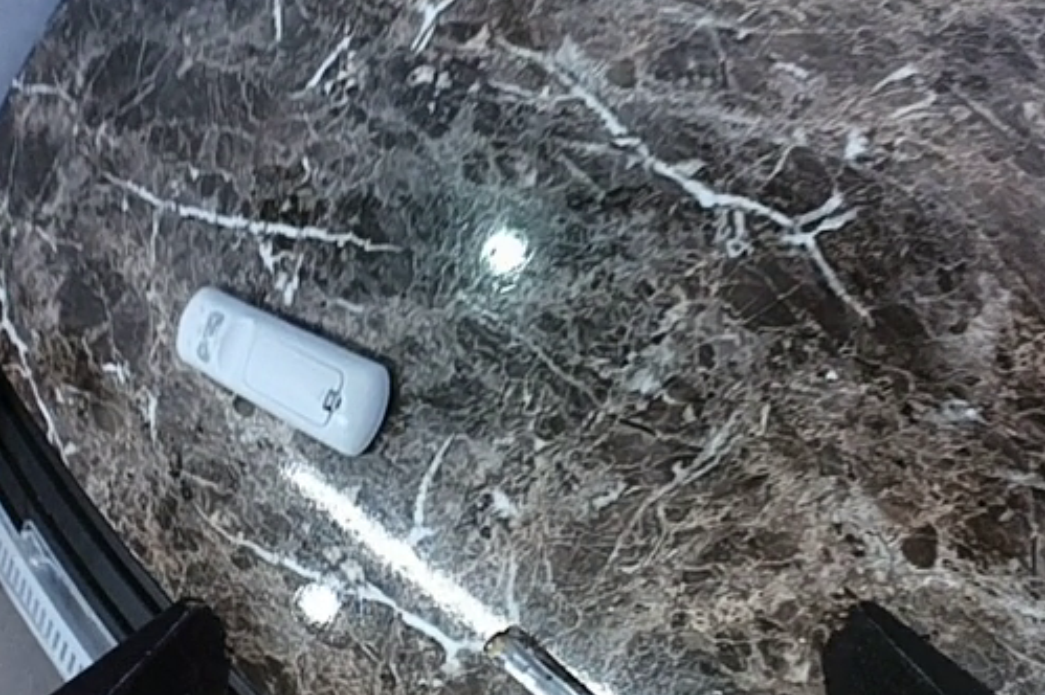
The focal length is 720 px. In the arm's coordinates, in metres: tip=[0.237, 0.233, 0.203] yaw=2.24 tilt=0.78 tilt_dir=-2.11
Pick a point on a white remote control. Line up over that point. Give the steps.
White remote control: pixel (298, 375)
Spot straight below the gripper: (692, 542)
Error right in the picture ≈ -0.177 m
Error up in the picture ≈ 0.074 m
Picture right, in the arm's axes = (cos(yaw), sin(yaw)) = (cos(2.24), sin(2.24)) = (-0.620, 0.784)
Picture up, in the arm's axes = (-sin(yaw), cos(yaw)) = (-0.784, -0.620)
Move = error right × picture right + error up × picture up = -0.177 × (-0.620, 0.784) + 0.074 × (-0.784, -0.620) = (0.052, -0.185) m
Target = tip + move = (0.237, 0.233) + (0.052, -0.185) = (0.289, 0.048) m
Distance to move = √(0.052² + (-0.185)²) = 0.192 m
Lined up before the move (within 0.02 m)? 0.192 ≥ 0.02, so no
